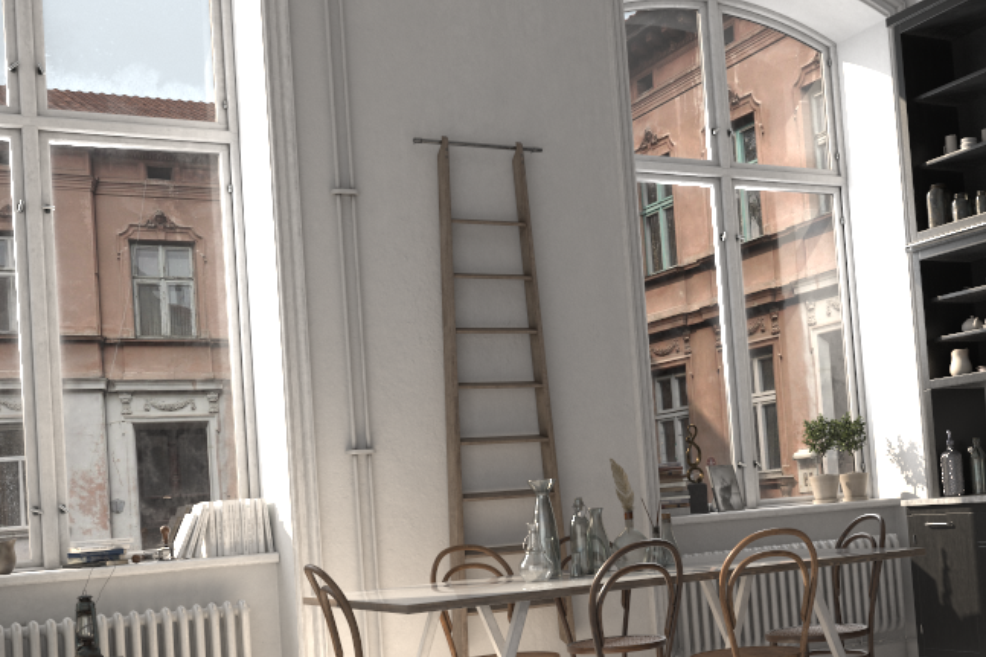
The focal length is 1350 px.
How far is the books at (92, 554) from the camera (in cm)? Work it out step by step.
Edge pixels: (67, 557), (124, 552)
Physical size ≈ 24.1 cm
Size in the image = √((124 − 67)² + (557 − 552)²) = 57 px
Depth = focal length × physical size ÷ size in the image = 1350 × 24.1 ÷ 57 = 570.8 cm
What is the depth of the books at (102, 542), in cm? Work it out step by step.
Edge pixels: (69, 544), (133, 543)
Physical size ≈ 27.4 cm
Size in the image = √((133 − 69)² + (544 − 543)²) = 64 px
Depth = focal length × physical size ÷ size in the image = 1350 × 27.4 ÷ 64 = 578.0 cm
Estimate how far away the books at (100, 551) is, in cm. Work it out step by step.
Edge pixels: (67, 554), (125, 548)
Physical size ≈ 24.6 cm
Size in the image = √((125 − 67)² + (554 − 548)²) = 58 px
Depth = focal length × physical size ÷ size in the image = 1350 × 24.6 ÷ 58 = 572.6 cm
